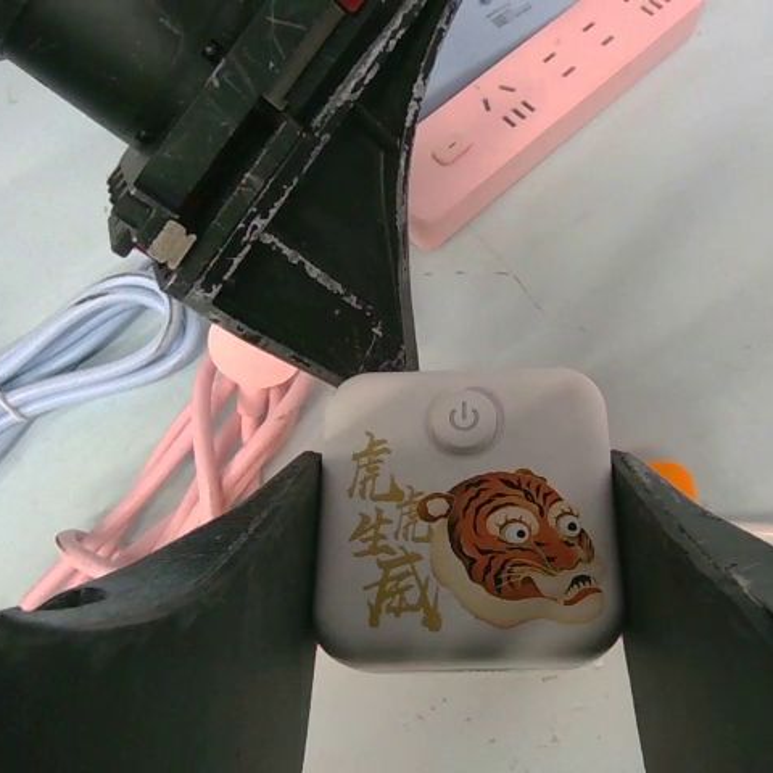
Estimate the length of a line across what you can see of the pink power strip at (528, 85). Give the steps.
True size ~ 4.7 cm
Edges: (505, 58), (569, 135)
Size in the image = sqrt((569 - 505)**2 + (135 - 58)**2) = 100 px
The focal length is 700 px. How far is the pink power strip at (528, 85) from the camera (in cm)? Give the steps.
Depth = focal length * true size / size in the image = 700 * 4.7 / 100 = 32.9 cm
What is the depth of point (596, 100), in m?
0.339
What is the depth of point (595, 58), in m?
0.332
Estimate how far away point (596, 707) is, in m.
0.261
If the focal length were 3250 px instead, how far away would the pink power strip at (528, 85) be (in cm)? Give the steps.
Depth = focal length * true size / size in the image = 3250 * 4.7 / 100 = 152.8 cm
